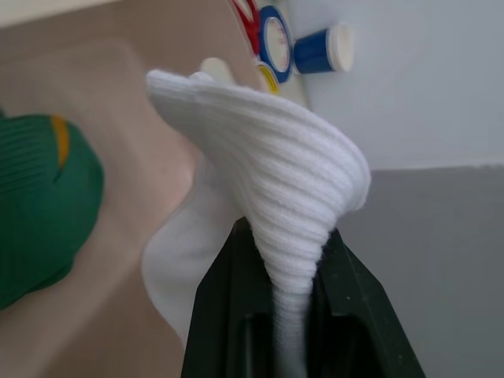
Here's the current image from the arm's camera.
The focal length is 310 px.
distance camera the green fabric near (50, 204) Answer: 17.6cm
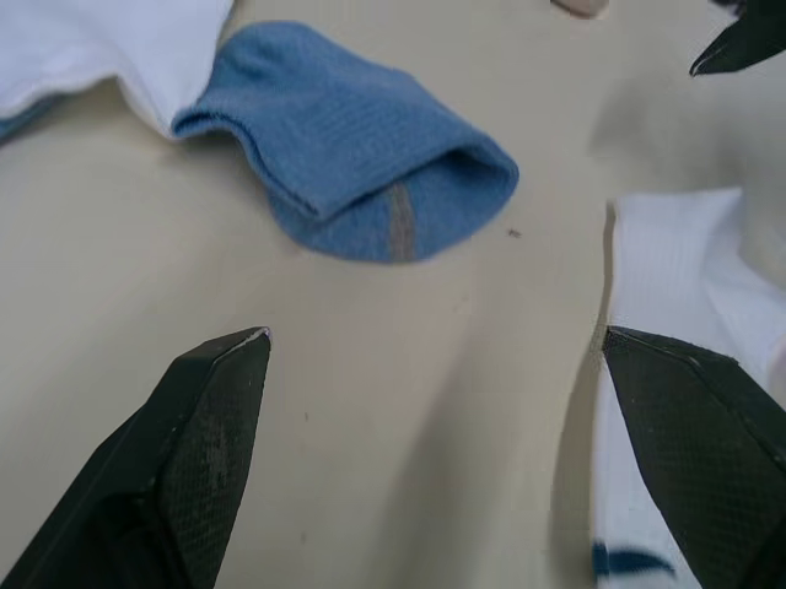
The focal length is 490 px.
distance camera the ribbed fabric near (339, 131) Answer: 17.7cm
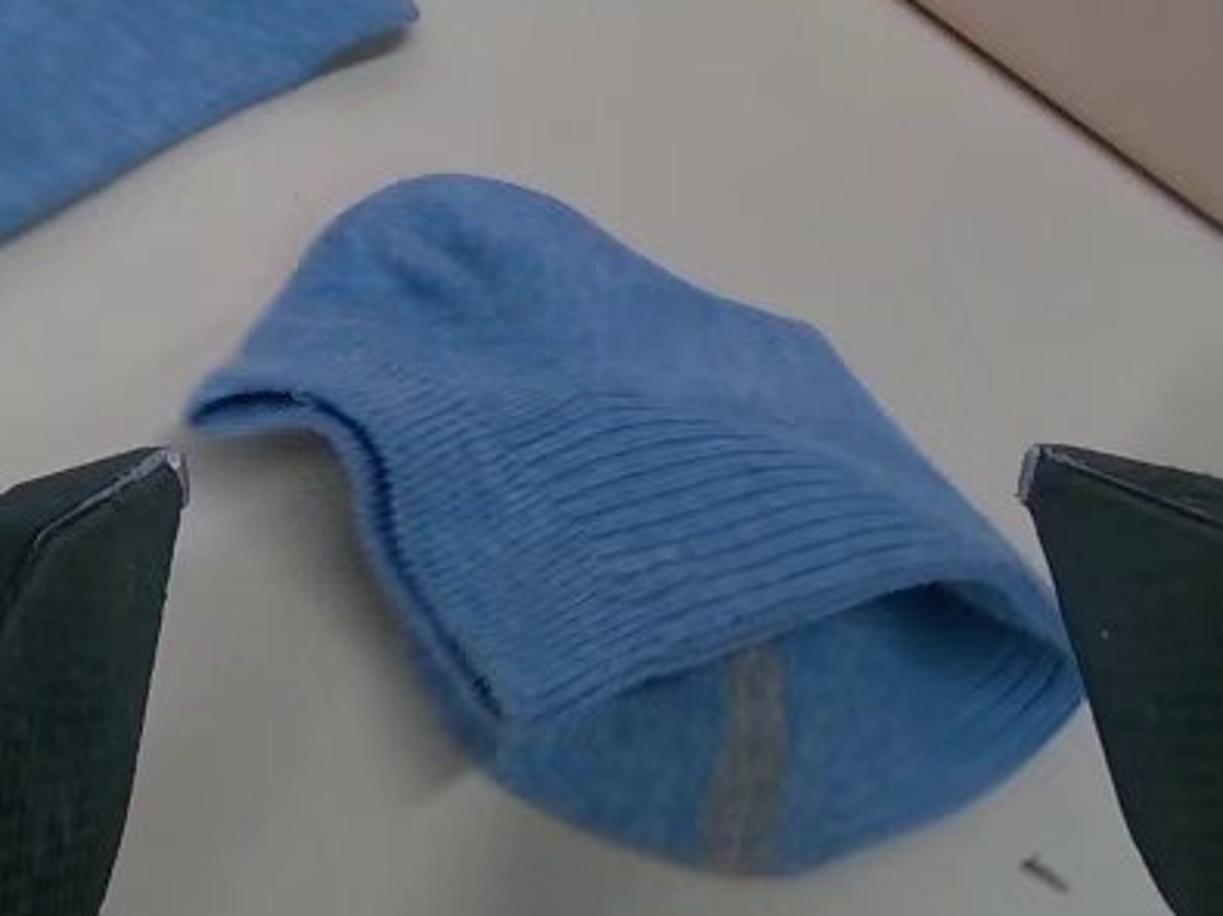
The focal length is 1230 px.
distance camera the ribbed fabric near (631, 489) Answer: 16.3cm
